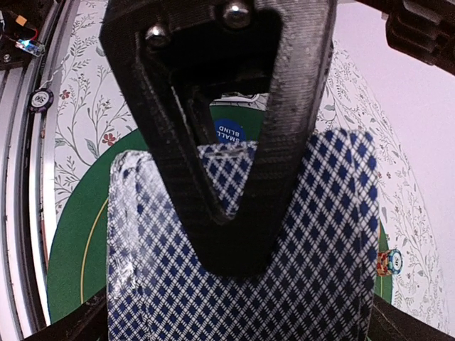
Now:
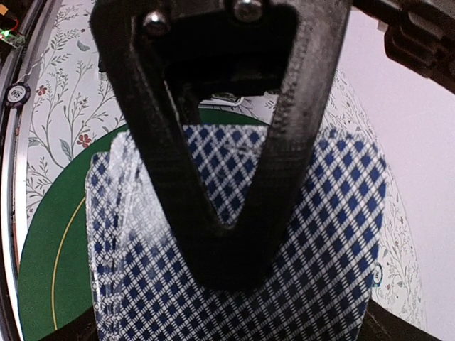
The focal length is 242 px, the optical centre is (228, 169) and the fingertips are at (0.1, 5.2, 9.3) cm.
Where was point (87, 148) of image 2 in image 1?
[112, 146]
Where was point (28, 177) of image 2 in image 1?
[55, 175]
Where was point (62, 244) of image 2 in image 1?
[90, 236]
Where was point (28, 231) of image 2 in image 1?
[57, 226]
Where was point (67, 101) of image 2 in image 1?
[91, 104]
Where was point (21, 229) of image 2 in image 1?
[50, 225]
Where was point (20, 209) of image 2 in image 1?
[48, 206]
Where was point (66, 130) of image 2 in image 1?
[91, 130]
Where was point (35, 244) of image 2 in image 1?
[64, 238]
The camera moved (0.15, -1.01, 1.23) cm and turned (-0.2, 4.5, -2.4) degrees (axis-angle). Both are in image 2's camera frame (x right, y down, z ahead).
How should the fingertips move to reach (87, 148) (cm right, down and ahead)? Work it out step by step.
Match in image 1: (112, 146)
Lens distortion: too large to triangulate
Depth by eye: about 22.2 cm
Right of the camera: about -14.7 cm
Down from the camera: about -2.2 cm
Offset = (right, down, depth) - fingertips = (-14.7, -2.2, 22.2) - (0.1, 5.2, 9.3) = (-14.8, -7.4, 12.9) cm
Between the fingers? no
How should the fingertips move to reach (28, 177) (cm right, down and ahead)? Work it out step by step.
Match in image 1: (55, 175)
Lens distortion: too large to triangulate
Depth by eye: about 18.2 cm
Right of the camera: about -19.8 cm
Down from the camera: about 0.8 cm
Offset = (right, down, depth) - fingertips = (-19.8, 0.8, 18.2) - (0.1, 5.2, 9.3) = (-19.9, -4.4, 8.9) cm
Between the fingers? no
